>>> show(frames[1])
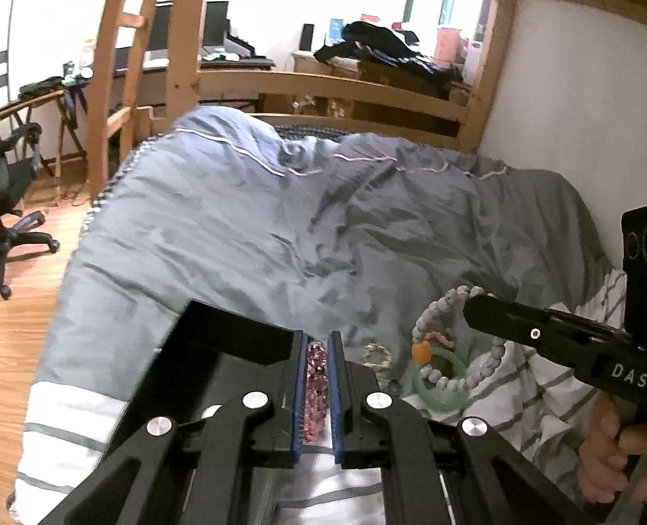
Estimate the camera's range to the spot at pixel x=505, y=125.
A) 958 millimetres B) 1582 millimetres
A) 958 millimetres
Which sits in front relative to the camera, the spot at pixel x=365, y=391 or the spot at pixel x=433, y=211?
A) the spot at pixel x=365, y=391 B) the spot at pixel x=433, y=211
A) the spot at pixel x=365, y=391
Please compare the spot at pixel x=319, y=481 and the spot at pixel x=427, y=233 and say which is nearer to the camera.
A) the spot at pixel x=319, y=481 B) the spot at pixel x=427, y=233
A) the spot at pixel x=319, y=481
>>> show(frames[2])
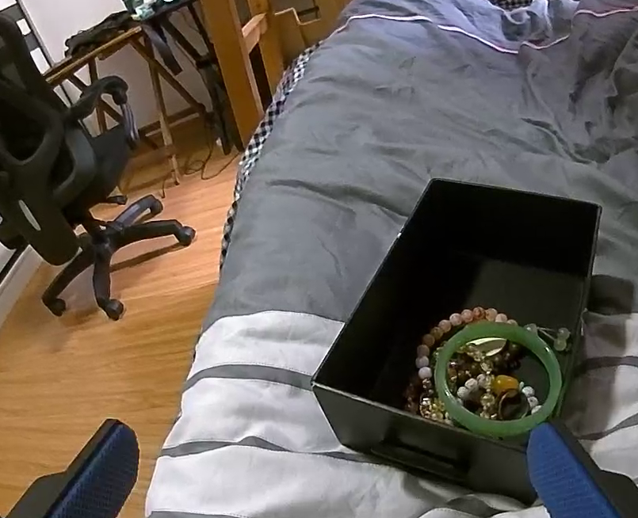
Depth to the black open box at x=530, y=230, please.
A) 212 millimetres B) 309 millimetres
B) 309 millimetres
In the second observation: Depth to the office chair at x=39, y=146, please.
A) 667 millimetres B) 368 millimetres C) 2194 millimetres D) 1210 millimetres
D) 1210 millimetres
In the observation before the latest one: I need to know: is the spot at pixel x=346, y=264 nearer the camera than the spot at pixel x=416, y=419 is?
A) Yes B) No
B) No
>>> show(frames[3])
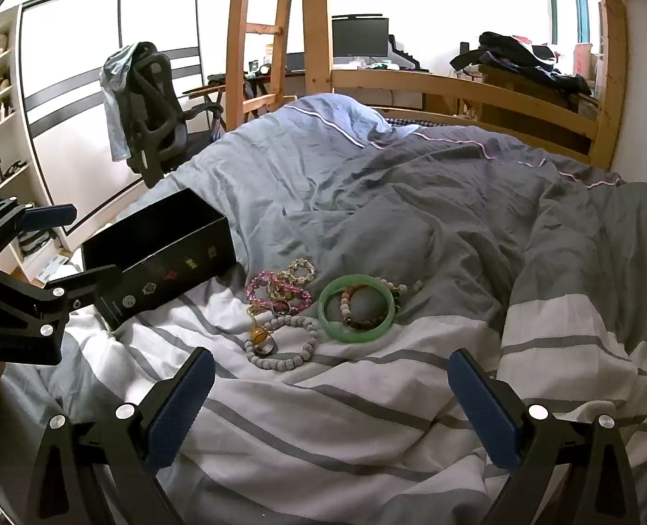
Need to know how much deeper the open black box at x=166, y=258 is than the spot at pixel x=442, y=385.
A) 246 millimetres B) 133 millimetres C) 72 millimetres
C) 72 millimetres
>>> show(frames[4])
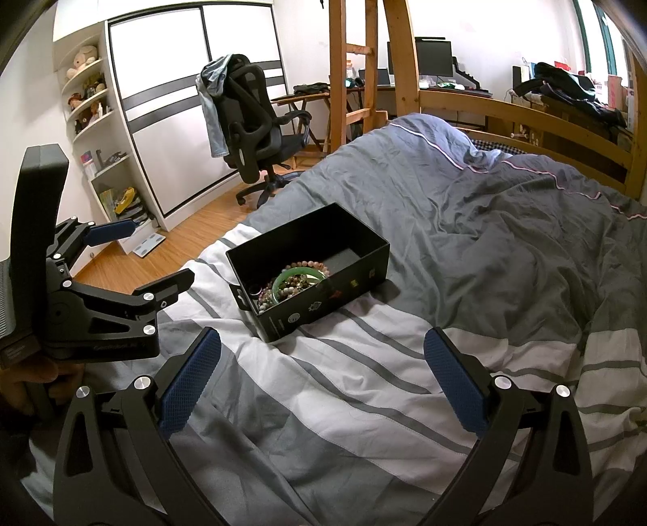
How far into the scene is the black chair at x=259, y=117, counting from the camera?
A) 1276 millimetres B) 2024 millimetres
A) 1276 millimetres
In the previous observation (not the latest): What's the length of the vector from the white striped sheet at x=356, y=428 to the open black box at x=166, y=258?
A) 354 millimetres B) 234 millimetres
B) 234 millimetres
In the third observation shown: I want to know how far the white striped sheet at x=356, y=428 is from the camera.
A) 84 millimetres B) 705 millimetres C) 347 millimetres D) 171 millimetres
D) 171 millimetres
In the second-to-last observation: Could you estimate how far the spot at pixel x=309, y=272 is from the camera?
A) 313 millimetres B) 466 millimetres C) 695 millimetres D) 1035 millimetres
A) 313 millimetres
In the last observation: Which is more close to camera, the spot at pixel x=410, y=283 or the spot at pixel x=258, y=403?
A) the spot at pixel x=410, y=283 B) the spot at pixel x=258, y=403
B) the spot at pixel x=258, y=403
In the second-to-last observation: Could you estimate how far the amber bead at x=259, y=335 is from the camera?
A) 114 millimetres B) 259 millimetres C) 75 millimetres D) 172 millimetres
B) 259 millimetres
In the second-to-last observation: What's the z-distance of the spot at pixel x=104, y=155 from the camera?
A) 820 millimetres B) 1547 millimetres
B) 1547 millimetres
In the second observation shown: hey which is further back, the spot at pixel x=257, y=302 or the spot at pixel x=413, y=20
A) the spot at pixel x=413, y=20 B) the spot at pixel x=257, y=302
A) the spot at pixel x=413, y=20
